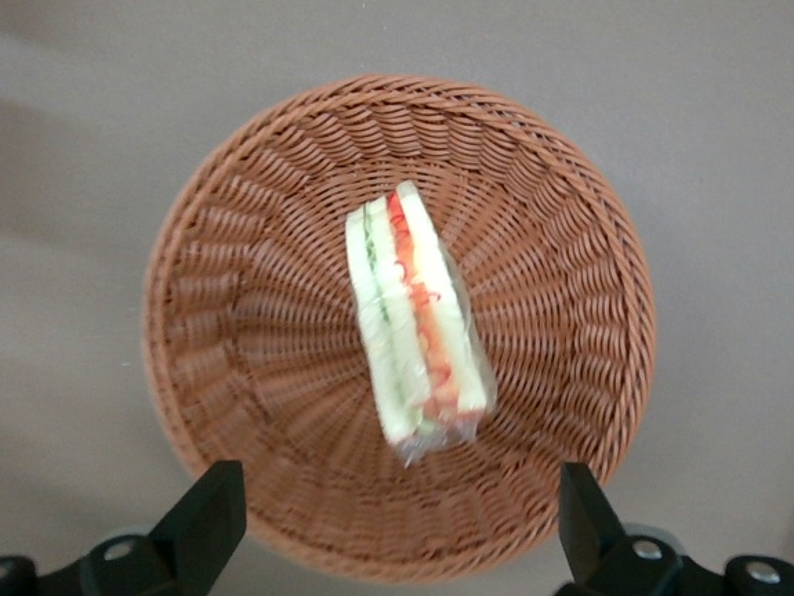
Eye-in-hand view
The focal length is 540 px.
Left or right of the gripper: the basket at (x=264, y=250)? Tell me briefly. Left, I think.
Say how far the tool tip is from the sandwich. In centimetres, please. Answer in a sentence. The sandwich is 10.0 centimetres away.
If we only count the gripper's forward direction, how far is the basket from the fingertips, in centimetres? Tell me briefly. 19.0 centimetres in the pointing direction.
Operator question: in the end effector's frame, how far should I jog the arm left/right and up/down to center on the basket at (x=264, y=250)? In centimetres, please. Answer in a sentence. The gripper should go 10.3 centimetres to the left and 5.2 centimetres up.
